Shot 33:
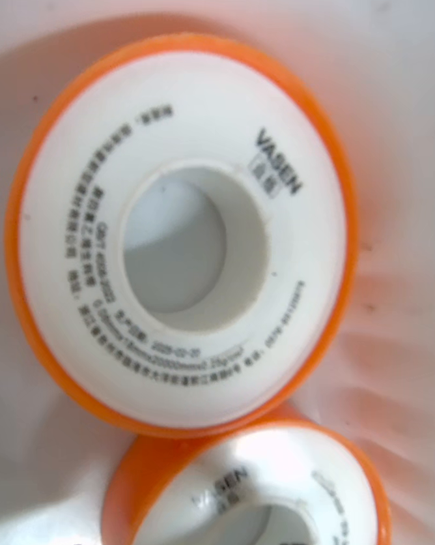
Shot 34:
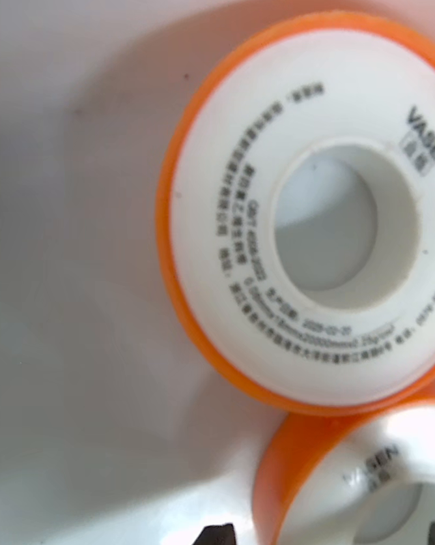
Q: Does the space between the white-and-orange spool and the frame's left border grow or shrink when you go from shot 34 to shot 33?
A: Shrink
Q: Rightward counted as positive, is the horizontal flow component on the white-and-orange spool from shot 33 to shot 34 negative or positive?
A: Positive
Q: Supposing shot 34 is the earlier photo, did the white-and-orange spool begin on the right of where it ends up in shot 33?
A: Yes
